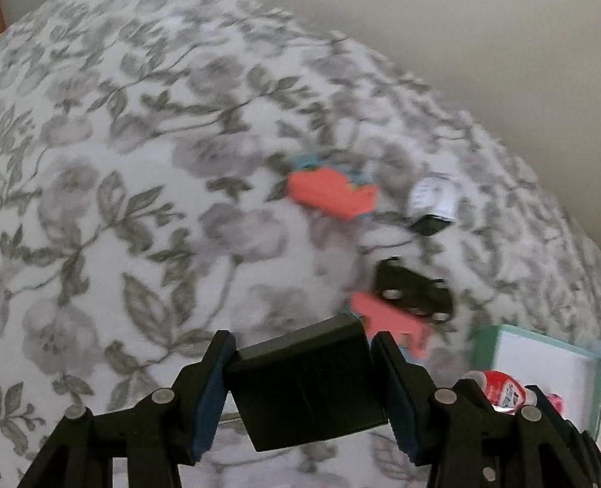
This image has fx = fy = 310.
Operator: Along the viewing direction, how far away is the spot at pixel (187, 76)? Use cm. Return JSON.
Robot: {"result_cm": 26.6}
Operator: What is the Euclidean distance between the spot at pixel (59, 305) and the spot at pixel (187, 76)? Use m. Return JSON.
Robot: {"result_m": 0.243}
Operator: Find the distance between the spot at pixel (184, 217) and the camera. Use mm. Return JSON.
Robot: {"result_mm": 214}
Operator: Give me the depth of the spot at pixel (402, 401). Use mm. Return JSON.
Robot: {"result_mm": 72}
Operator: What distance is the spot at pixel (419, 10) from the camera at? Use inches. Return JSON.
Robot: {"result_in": 12.0}
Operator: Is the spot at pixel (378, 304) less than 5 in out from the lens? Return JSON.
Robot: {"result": false}
